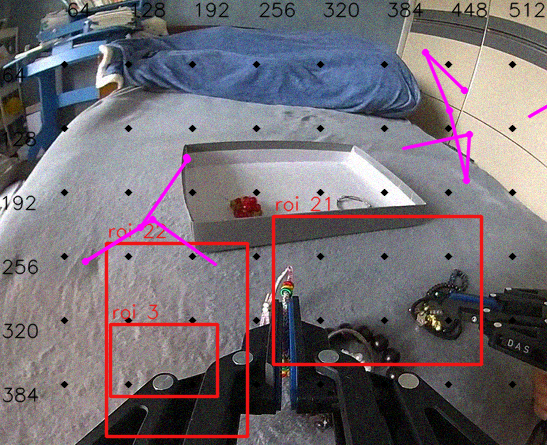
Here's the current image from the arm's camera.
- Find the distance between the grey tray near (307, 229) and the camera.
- Around 248 millimetres
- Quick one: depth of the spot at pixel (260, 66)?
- Around 870 millimetres
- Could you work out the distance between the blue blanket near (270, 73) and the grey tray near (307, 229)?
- Around 867 millimetres
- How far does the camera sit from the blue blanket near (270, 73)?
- Around 882 millimetres
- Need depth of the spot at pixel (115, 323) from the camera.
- Around 155 millimetres
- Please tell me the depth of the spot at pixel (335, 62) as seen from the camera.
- Around 951 millimetres
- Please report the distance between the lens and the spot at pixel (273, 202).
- Around 309 millimetres
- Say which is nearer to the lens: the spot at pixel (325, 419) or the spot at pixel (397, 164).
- The spot at pixel (325, 419)
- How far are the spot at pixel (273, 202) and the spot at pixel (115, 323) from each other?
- Around 218 millimetres
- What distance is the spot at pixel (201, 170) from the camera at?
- Around 352 millimetres
